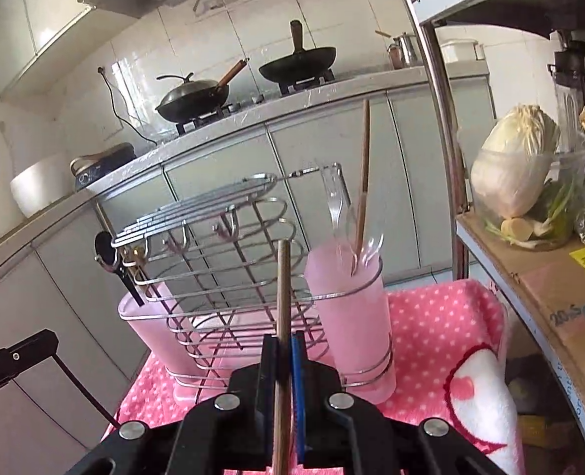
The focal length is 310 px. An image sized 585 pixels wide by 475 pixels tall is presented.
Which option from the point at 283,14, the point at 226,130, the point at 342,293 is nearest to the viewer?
the point at 342,293

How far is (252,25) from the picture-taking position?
122.6 cm

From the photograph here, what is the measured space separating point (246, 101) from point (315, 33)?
482 mm

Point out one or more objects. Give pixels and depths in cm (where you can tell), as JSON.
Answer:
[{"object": "metal shelf", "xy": [581, 293]}, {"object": "light wooden chopstick", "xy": [283, 293], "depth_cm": 12.9}]

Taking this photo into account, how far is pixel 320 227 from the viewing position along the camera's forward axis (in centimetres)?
107.5

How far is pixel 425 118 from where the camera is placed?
2.861ft

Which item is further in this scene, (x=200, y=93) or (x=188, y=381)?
(x=200, y=93)

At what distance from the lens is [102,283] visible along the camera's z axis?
102.9cm

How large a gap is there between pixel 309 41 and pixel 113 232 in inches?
48.67

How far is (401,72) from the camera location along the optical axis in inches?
31.90

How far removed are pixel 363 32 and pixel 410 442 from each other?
1579 millimetres

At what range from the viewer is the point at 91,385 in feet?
2.642

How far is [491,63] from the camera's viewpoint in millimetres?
722

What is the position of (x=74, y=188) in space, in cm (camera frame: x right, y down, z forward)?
(-100.5, -24.9, 115.5)

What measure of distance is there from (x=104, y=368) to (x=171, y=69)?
55.90 inches

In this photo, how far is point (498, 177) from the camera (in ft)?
1.131

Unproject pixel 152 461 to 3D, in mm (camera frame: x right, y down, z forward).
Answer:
(-36, 57, 57)

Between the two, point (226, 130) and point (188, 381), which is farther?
point (226, 130)
